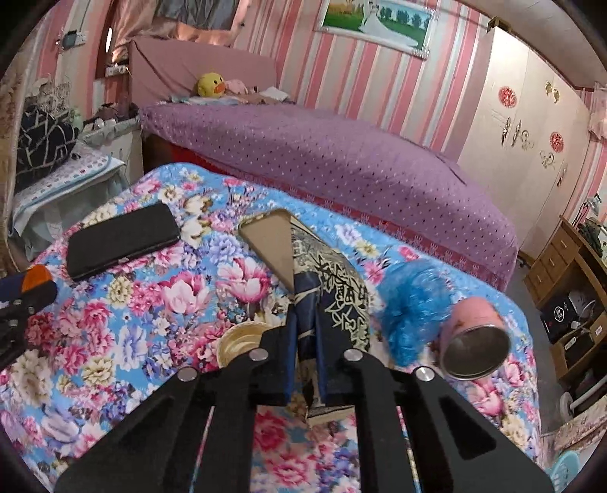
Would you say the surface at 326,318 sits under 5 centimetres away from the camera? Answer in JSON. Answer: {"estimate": false}
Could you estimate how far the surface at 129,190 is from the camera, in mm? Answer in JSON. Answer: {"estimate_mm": 295}
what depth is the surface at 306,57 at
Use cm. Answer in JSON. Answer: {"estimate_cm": 208.4}
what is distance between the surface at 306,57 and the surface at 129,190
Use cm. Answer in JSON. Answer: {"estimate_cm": 282.7}
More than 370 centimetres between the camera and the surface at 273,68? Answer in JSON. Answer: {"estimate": false}
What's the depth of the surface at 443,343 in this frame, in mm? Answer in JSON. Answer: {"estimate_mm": 182}
